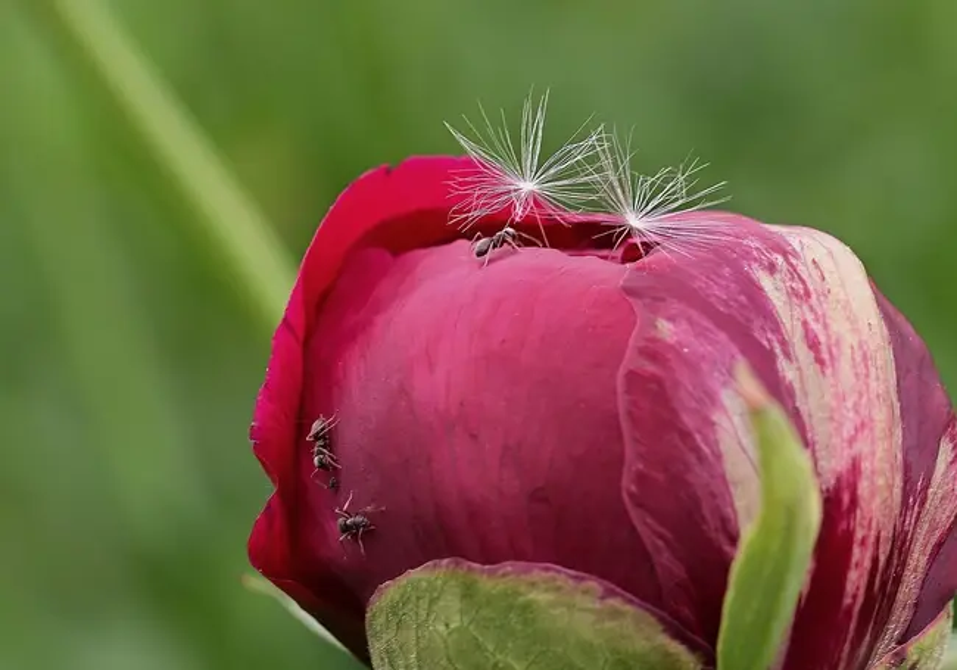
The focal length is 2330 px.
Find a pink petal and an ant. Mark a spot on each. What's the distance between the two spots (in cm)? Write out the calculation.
Pink petal: at (473, 414), depth ≈ 14.2 cm
Ant: at (498, 242), depth ≈ 15.0 cm
Difference across the image ≈ 1.1 cm
Depth difference = 15.0 − 14.2 = 0.8 cm
Total distance = √(difference across the image² + depth difference²) = √(1.1² + 0.8²) = 1.4 cm
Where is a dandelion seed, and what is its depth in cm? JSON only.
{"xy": [521, 171], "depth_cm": 15.9}
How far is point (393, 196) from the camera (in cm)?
15.8
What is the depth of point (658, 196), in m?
0.153
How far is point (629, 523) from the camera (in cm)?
13.9
